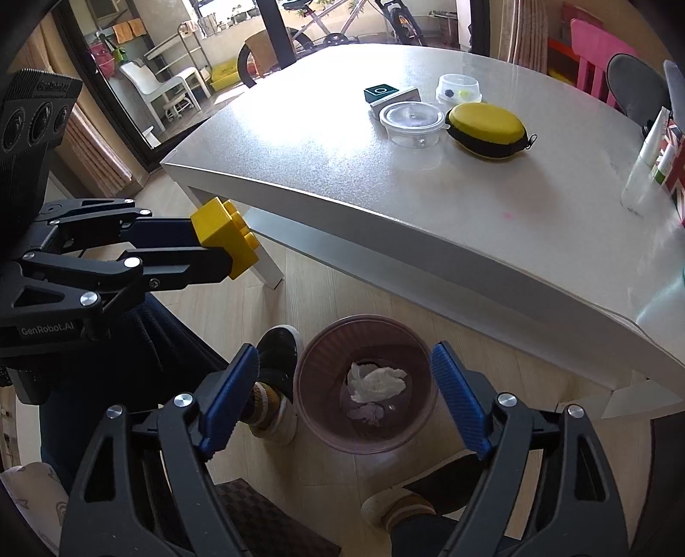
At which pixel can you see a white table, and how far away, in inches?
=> <387, 180>, 7.8 inches
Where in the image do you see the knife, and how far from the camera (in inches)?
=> The camera can't see the knife from here.
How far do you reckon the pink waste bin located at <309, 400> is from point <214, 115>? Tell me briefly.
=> The pink waste bin located at <309, 400> and point <214, 115> sit about 21.3 inches from each other.
